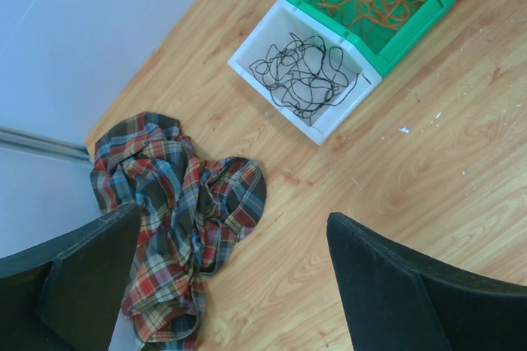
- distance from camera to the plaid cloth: 507 mm
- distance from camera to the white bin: 477 mm
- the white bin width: 121 mm
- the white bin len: 185 mm
